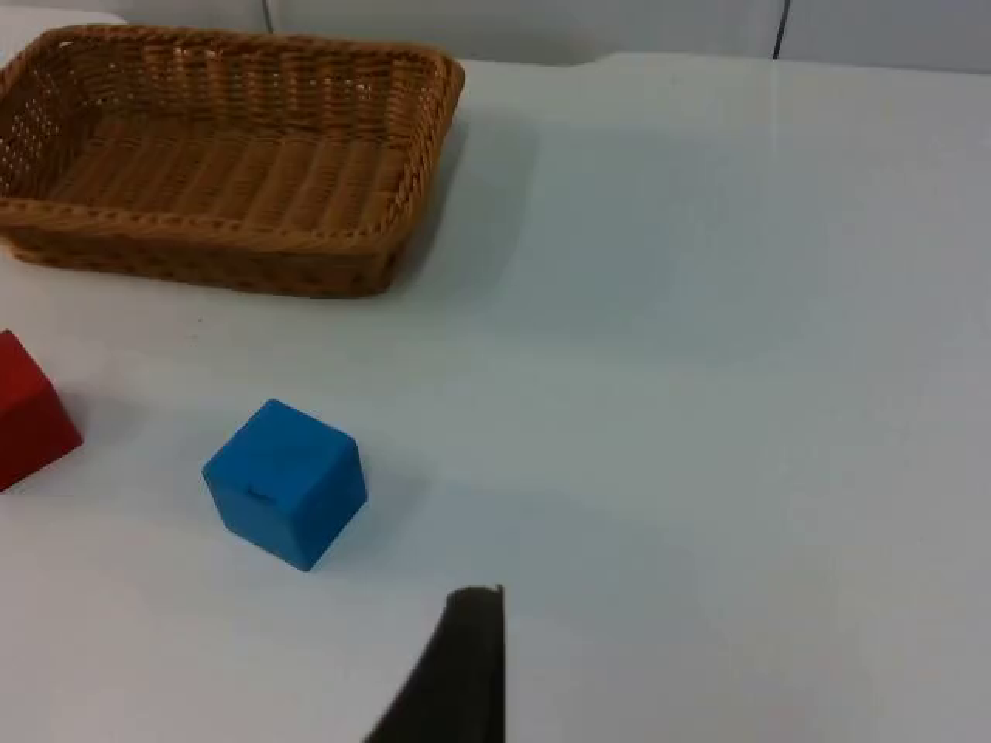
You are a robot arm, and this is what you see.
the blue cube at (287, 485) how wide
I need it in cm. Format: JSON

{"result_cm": 6.8}

